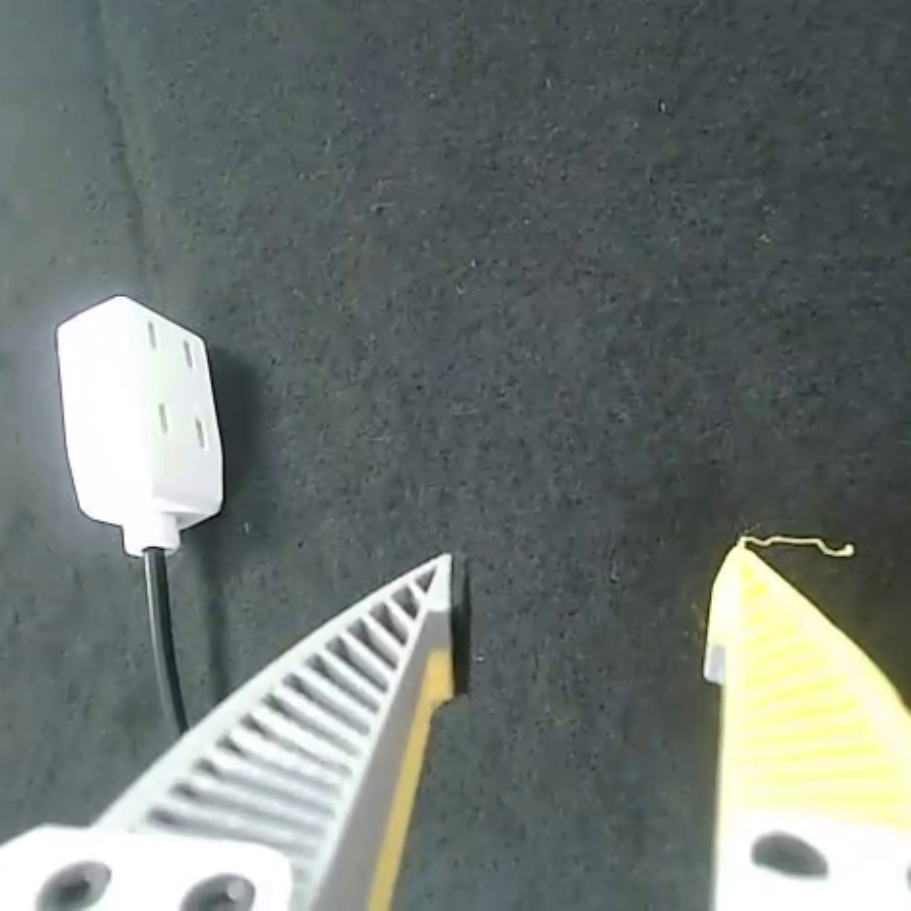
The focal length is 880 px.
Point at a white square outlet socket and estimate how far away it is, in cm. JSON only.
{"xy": [142, 417], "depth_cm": 19.4}
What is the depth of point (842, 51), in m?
0.19
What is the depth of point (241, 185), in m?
0.24
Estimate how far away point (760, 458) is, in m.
0.17
